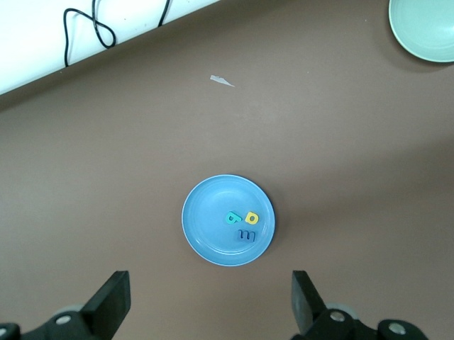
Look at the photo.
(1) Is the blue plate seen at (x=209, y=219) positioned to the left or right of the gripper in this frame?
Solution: left
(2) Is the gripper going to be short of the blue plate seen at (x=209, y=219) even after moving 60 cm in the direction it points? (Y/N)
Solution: N
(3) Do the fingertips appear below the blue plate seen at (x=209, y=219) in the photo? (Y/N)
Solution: Y
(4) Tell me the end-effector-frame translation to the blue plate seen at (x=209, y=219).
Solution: 3.3 cm left, 7.6 cm down, 43.0 cm forward
